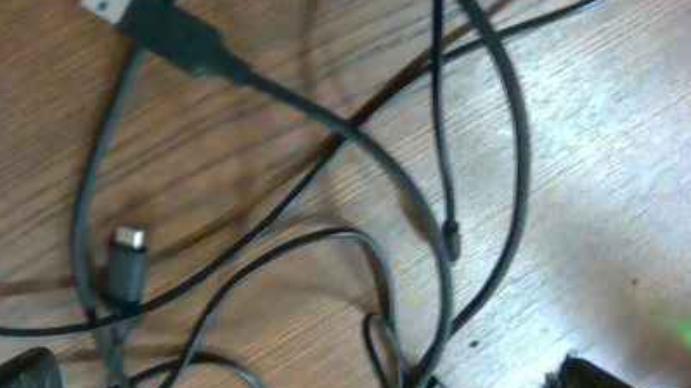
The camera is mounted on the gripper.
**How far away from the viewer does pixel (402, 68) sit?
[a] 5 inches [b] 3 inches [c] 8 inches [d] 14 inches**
[c] 8 inches

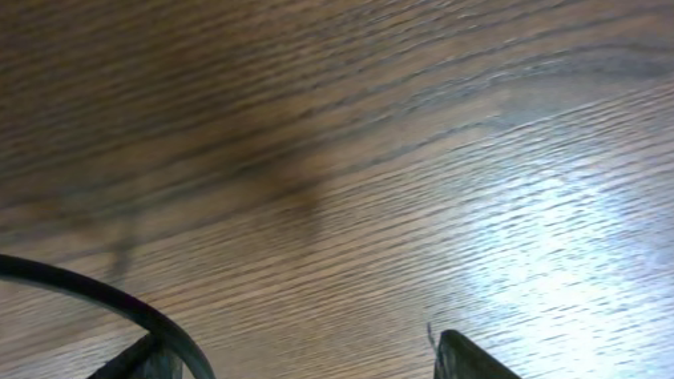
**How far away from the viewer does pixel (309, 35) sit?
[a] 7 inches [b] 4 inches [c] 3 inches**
[b] 4 inches

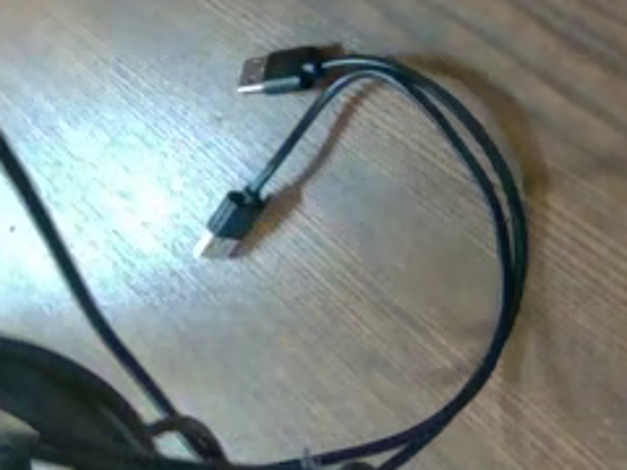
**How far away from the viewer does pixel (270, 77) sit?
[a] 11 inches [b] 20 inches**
[a] 11 inches

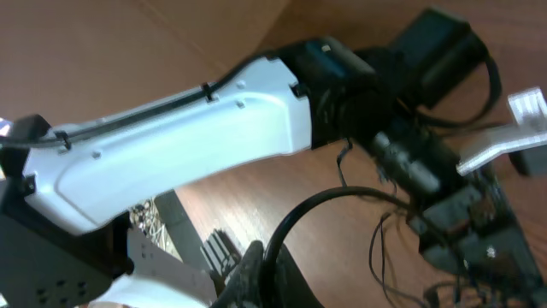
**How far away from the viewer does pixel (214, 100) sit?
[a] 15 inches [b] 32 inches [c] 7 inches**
[c] 7 inches

